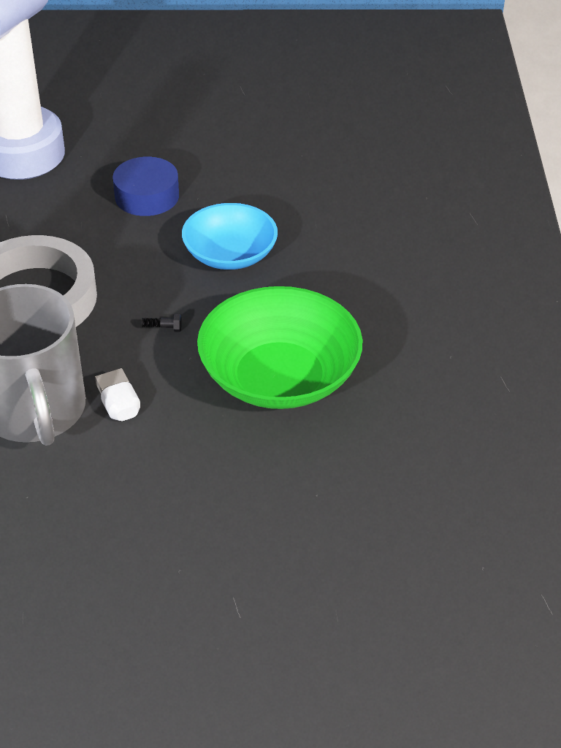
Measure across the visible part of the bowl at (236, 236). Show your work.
Physical span ≈ 7.8 cm
Edge pixels: (182, 236), (276, 236)
Apparent span = 276 - 182 = 94 px
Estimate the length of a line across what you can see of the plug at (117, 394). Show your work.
Physical span ≈ 2.4 cm
Edge pixels: (103, 402), (132, 387)
Apparent span = sqrt((132 - 103)^2 + (402 - 387)^2) = 33 px
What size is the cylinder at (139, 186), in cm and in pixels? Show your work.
Physical span ≈ 5.6 cm
Edge pixels: (114, 189), (177, 183)
Apparent span = sqrt((177 - 114)^2 + (189 - 183)^2) = 63 px
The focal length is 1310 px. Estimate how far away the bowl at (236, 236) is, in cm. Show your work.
Distance = focal length * physical span / apparent span = 1310 * 7.8 / 94 = 108.7 cm
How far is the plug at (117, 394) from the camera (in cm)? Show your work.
Distance = focal length * physical span / apparent span = 1310 * 2.4 / 33 = 95.3 cm
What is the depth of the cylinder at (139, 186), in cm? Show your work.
Distance = focal length * physical span / apparent span = 1310 * 5.6 / 63 = 116.4 cm
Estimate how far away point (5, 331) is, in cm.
97.0
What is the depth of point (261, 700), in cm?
80.4
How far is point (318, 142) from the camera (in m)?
1.221
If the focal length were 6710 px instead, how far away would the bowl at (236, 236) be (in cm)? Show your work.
Distance = focal length * physical span / apparent span = 6710 * 7.8 / 94 = 556.8 cm
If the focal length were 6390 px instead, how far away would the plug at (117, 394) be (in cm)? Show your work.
Distance = focal length * physical span / apparent span = 6390 * 2.4 / 33 = 464.7 cm
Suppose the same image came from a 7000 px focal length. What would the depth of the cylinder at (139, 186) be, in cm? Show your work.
Distance = focal length * physical span / apparent span = 7000 * 5.6 / 63 = 622.2 cm
